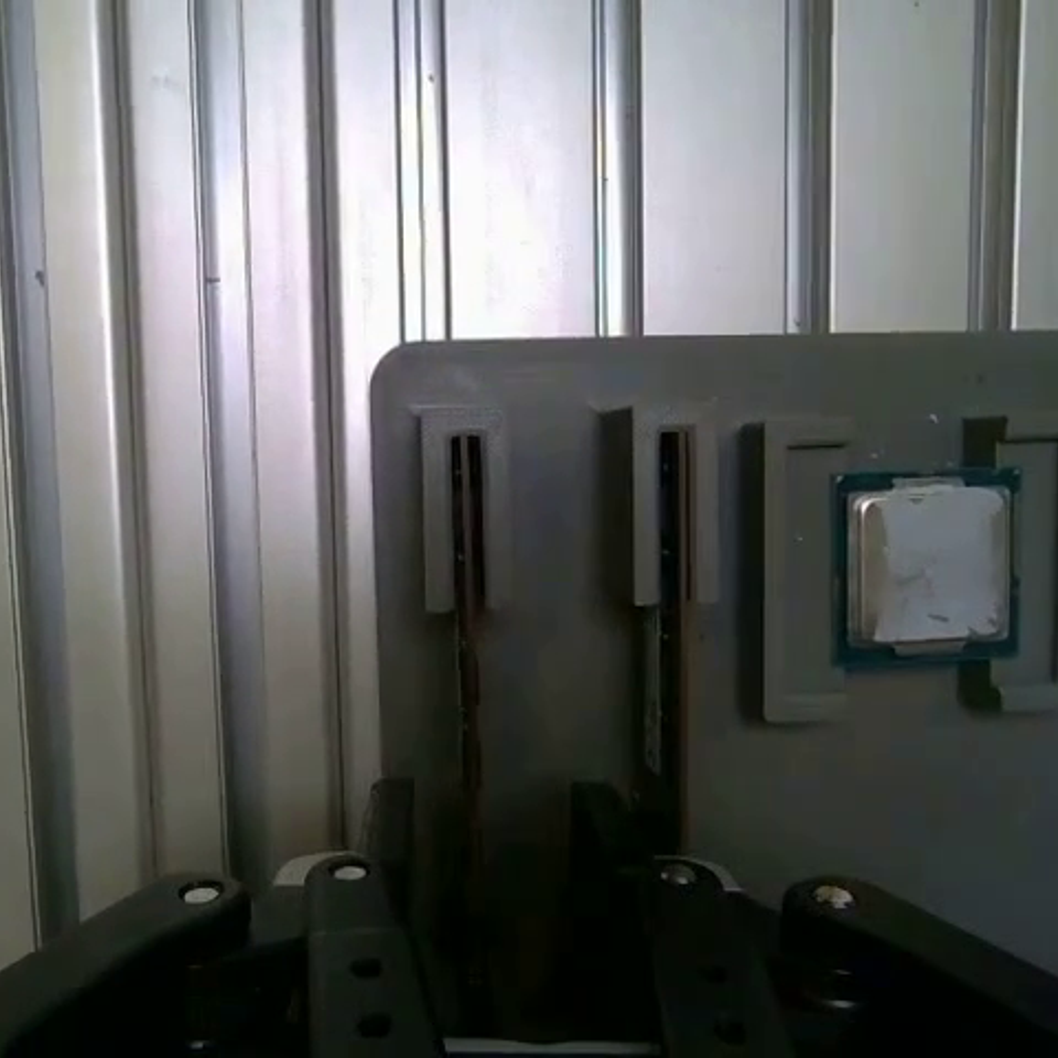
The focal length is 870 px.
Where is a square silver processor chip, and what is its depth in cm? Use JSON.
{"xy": [929, 541], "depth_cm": 16.2}
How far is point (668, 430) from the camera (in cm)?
15.2
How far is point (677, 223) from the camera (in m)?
0.175
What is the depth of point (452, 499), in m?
0.156
